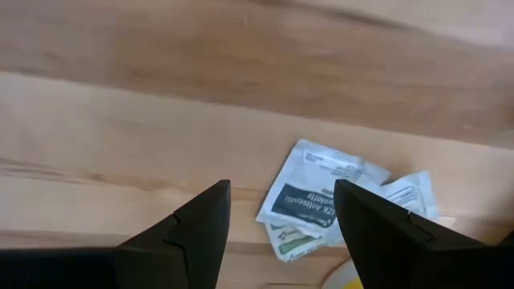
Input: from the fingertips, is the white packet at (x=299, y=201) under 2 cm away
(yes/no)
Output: no
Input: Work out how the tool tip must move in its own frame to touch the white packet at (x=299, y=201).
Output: right by 1.1 cm, down by 2.4 cm and forward by 2.8 cm
